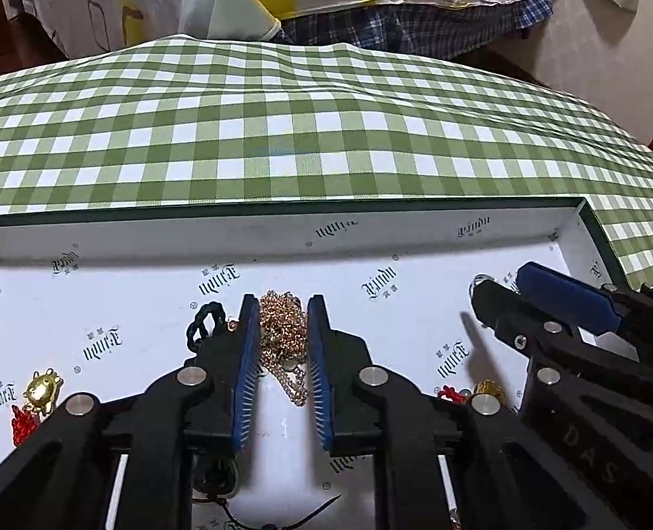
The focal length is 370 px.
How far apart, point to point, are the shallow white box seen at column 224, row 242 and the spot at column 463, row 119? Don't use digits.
seven inches

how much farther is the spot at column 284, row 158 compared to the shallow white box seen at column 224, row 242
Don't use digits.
two inches

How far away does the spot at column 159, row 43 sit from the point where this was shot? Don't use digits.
ten inches

